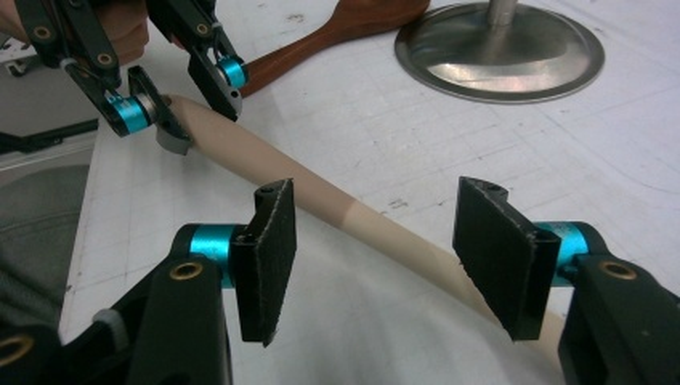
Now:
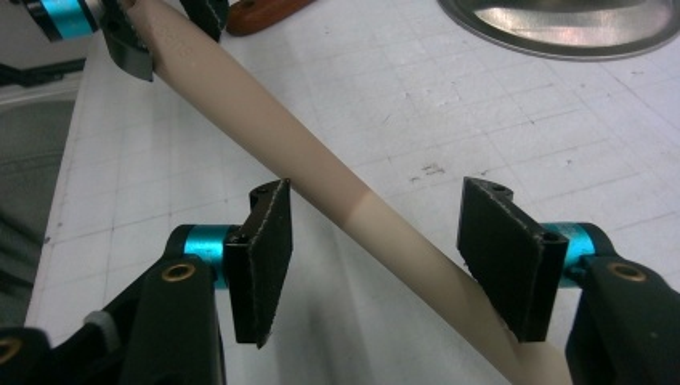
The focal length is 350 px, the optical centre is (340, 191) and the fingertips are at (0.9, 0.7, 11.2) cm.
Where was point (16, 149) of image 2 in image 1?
[32, 212]
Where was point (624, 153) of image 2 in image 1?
[556, 178]
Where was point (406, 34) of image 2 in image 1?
[372, 90]
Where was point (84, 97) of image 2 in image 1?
[97, 162]
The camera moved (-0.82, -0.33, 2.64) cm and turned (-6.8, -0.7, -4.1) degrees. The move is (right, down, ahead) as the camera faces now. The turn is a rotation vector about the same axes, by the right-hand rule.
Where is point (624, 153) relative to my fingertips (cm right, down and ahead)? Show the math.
In image 1: (556, 178)
Lens distortion: small
With the camera's turn undone = (556, 178) rotated by (6.8, 0.7, 4.1) degrees = (566, 152)
Shift in x = 566 - 624 = -58 px
Pixels from centre = 566 - 340 = 226 px
Depth = (focal length × move right - pixels from centre × move ahead) / shift = (350 × (-0.82) - 226 × 2.64) / (-58) = (-287 - 596.64) / (-58) = -883.64 / (-58) = 15.2 cm
Right of the camera ≈ 12.5 cm
Down from the camera ≈ -1.7 cm
From the fingertips = (right, down, depth) - fingertips = (12.5, -1.7, 15.2) - (0.9, 0.7, 11.2) = (11.6, -2.4, 4.0) cm
Is that point where the fingertips would close? no
